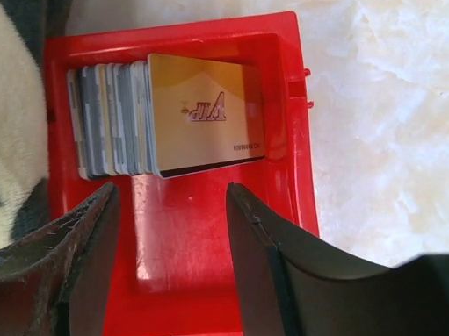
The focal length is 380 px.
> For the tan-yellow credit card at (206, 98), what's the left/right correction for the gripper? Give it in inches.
right 0.6 inches
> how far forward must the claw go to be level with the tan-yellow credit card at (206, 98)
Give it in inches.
2.4 inches
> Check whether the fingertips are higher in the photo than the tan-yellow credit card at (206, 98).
no
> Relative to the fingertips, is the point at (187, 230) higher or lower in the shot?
lower
